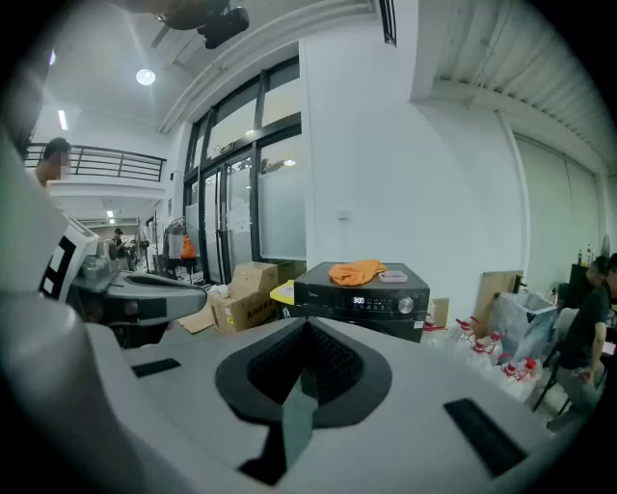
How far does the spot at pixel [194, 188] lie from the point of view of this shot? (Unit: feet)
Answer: Roughly 9.6 ft.
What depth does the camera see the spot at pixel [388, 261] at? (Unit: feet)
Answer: The depth is 3.9 ft.
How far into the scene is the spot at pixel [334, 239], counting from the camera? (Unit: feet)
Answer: Close to 4.6 ft.
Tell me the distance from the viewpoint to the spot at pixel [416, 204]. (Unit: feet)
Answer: Close to 3.5 ft.
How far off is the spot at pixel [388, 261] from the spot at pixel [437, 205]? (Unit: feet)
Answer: It comes to 2.2 ft.
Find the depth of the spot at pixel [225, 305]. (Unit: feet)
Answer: Roughly 4.1 ft.
